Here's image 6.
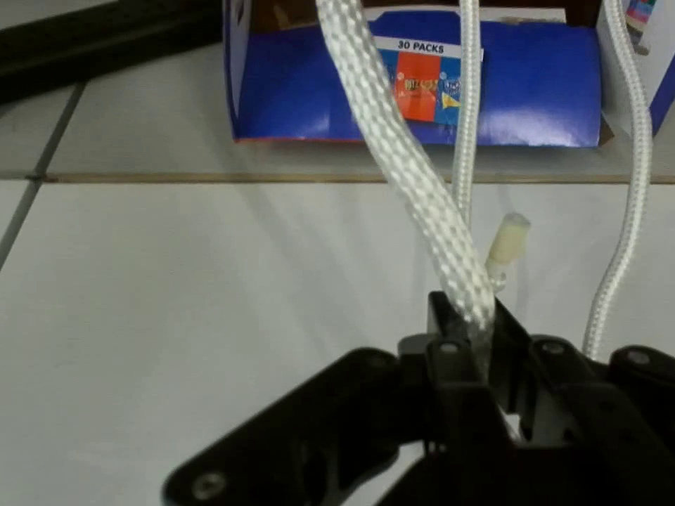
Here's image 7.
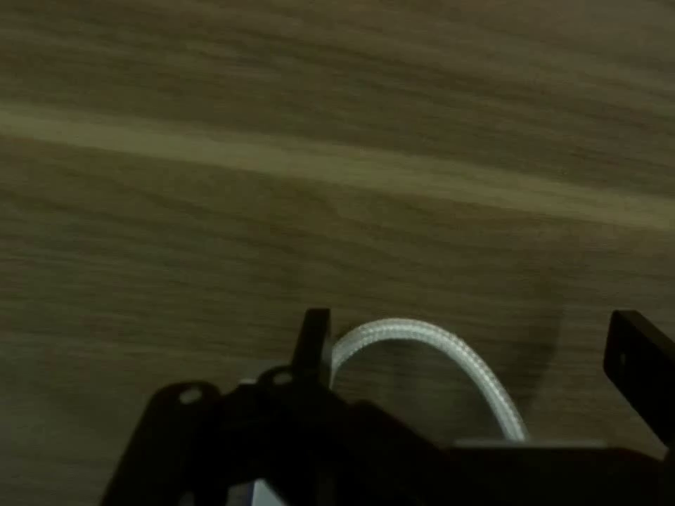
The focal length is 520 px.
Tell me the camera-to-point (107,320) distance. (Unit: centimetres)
17.3 cm.
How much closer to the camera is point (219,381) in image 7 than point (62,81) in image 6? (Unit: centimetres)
22.8 cm.
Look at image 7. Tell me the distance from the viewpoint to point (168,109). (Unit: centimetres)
14.6 cm.
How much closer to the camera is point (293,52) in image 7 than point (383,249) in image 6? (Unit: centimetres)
17.8 cm.
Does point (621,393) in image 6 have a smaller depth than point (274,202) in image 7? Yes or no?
Yes.
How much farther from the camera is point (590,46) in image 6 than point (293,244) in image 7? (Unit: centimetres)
17.5 cm.
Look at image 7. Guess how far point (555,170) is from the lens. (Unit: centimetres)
15.3 cm.
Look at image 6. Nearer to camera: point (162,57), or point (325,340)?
Point (325,340).
